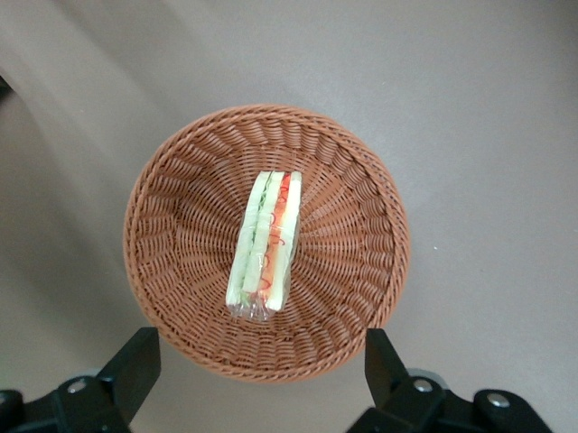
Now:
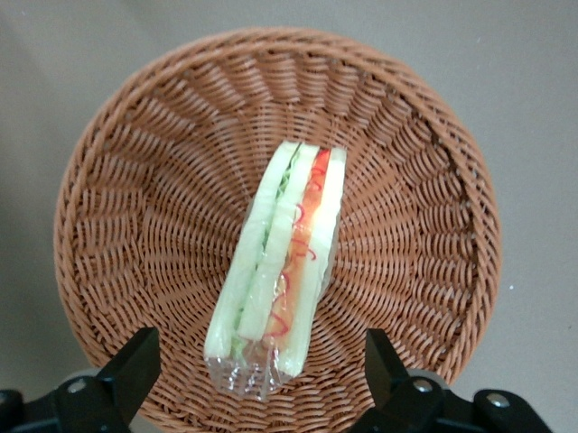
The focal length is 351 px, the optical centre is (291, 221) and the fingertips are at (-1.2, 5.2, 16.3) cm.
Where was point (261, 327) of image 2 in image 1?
[255, 285]
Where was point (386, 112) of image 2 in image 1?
[323, 145]
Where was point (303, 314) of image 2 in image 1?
[279, 276]
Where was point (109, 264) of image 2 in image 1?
[159, 267]
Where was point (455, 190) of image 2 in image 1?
[373, 189]
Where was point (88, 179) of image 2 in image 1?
[140, 213]
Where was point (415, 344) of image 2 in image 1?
[367, 293]
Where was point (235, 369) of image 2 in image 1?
[244, 310]
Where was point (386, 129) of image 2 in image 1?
[326, 154]
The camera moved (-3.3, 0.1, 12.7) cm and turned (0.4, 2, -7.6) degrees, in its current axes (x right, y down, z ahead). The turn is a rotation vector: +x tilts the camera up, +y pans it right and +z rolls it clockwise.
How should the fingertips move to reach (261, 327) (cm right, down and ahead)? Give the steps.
Same point in image 1: (255, 285)
Lens distortion: small
Corrected for the turn = (255, 285) rotated by (-0.4, -2, 7.6) degrees = (234, 282)
Parallax in y = 282 - 327 = -45 px
Pixels from centre = 282 - 221 = 61 px
Depth = (focal length * move down - pixels from centre * move ahead) / parallax = (351 * 0.1 - 61 * 12.7) / (-45) = (35.1 - 774.7) / (-45) = -739.6 / (-45) = 16.4 cm
Right of the camera = (x - centre x) * depth / focal length = (261 - 291) * 16.4 / 351 = -1.4 cm
Down from the camera = (y - centre y) * depth / focal length = (327 - 221) * 16.4 / 351 = 5.0 cm
Offset = (right, down, depth) - fingertips = (-1.4, 5.0, 16.4) - (-1.2, 5.2, 16.3) = (-0.2, -0.2, 0.1) cm
Between the fingers? yes
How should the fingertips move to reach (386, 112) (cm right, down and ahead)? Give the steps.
Same point in image 1: (323, 145)
Lens distortion: small
Corrected for the turn = (323, 145) rotated by (-0.4, -2, 7.6) degrees = (320, 152)
Parallax in x = 320 - 386 = -66 px
Pixels from centre = 320 - 291 = 29 px
Depth = (focal length * move right - pixels from centre * move ahead) / parallax = (351 * (-3.3) - 29 * 12.7) / (-66) = (-1158.3 - 368.3) / (-66) = -1526.6 / (-66) = 23.1 cm
Right of the camera = (x - centre x) * depth / focal length = (386 - 291) * 23.1 / 351 = 6.3 cm
Down from the camera = (y - centre y) * depth / focal length = (112 - 221) * 23.1 / 351 = -7.2 cm
Offset = (right, down, depth) - fingertips = (6.3, -7.2, 23.1) - (-1.2, 5.2, 16.3) = (7.5, -12.4, 6.8) cm
Between the fingers? no
